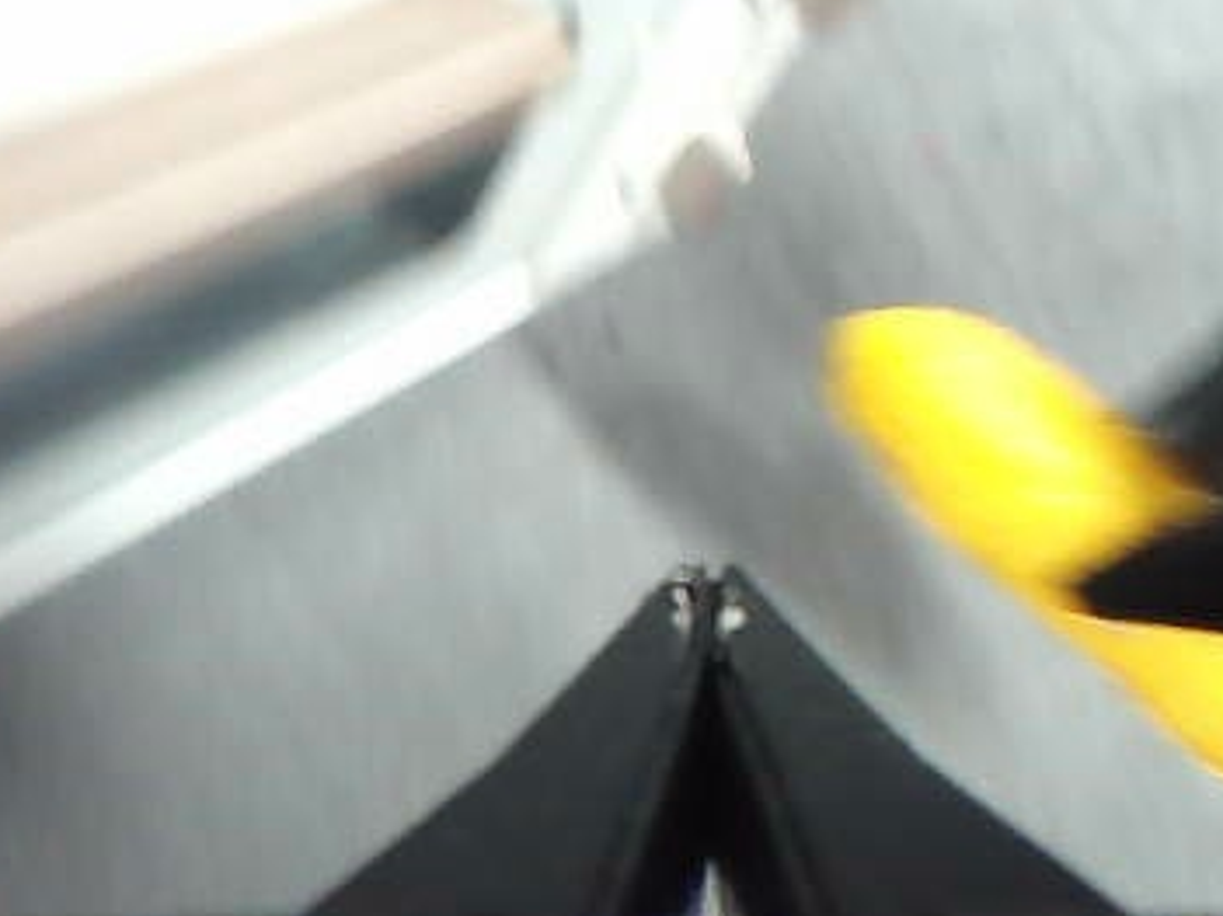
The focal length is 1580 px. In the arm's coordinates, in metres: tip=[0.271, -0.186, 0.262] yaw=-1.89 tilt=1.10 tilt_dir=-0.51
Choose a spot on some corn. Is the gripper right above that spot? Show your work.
Corn: at (998, 437)
Spot straight below the gripper: below the picture
Error right in the picture ≈ 0.098 m
Error up in the picture ≈ 0.118 m
Picture right, in the arm's axes = (cos(yaw), sin(yaw)) = (cos(-1.89), sin(-1.89)) = (-0.314, -0.949)
Picture up, in the arm's axes = (-sin(yaw), cos(yaw)) = (0.949, -0.314)
Move = error right * picture right + error up * picture up = 0.098 * (-0.314, -0.949) + 0.118 * (0.949, -0.314) = (0.081, -0.130) m
Goal = tip + move = (0.271, -0.186) + (0.081, -0.130) = (0.352, -0.316) m
Length of the move = sqrt(0.081^2 + (-0.130)^2) = 0.153 m
Lined up (within 0.02 m)? 0.153 >= 0.02, so no
